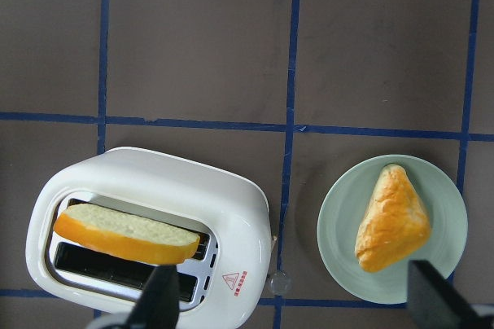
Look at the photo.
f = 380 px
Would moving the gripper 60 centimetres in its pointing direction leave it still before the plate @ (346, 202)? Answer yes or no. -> No
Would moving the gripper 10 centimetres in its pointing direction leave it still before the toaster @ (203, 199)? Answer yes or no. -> Yes
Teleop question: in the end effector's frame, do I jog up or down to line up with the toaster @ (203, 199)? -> Go down.
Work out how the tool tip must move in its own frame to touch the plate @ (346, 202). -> It's 10.0 centimetres to the right, 6.7 centimetres down and 34.2 centimetres forward in the gripper's frame.
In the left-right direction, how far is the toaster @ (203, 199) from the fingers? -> 6.8 centimetres to the left.
